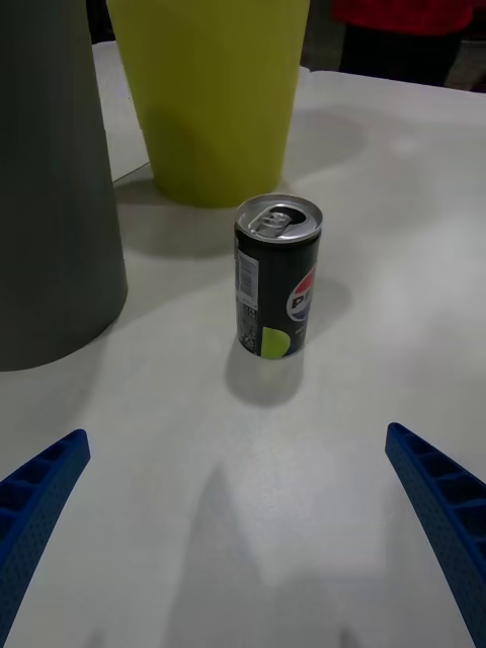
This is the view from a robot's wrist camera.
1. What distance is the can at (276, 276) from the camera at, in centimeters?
23.3 cm from the camera.
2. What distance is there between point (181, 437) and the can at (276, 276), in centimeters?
Looks like 11.6 cm.
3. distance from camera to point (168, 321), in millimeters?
Approximately 320 mm.
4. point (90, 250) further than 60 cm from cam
No
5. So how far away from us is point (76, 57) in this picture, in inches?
The depth is 8.0 in.
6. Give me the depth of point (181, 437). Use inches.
That's 9.8 in.
